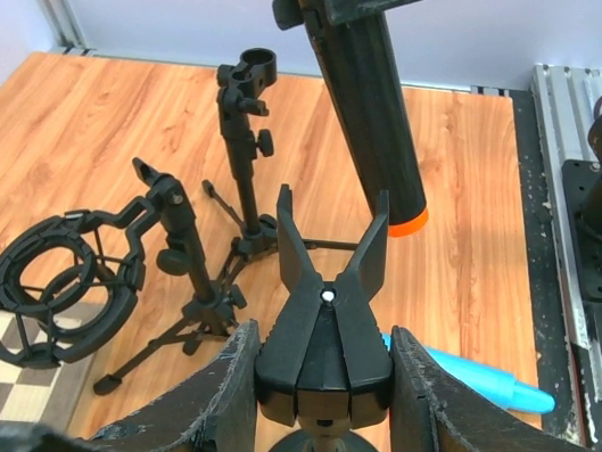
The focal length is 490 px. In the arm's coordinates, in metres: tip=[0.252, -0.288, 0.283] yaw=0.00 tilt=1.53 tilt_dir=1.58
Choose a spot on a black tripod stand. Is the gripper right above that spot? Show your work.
Black tripod stand: at (244, 80)
Going straight down, the gripper lands at: (327, 335)
Error right in the image: about -0.068 m
Error up in the image: about 0.255 m
Image right, in the arm's axes = (cos(yaw), sin(yaw)) = (cos(0.00), sin(0.00)) = (1.000, 0.000)
Image up, in the arm's axes = (-sin(yaw), cos(yaw)) = (0.000, 1.000)
Move = error right * image right + error up * image up = -0.068 * (1.000, 0.000) + 0.255 * (0.000, 1.000) = (-0.068, 0.255) m
Goal = tip + move = (0.252, -0.288) + (-0.068, 0.255) = (0.184, -0.033) m
Distance to move = sqrt((-0.068)^2 + 0.255^2) = 0.264 m
Lined up (within 0.02 m)? 0.264 >= 0.02, so no
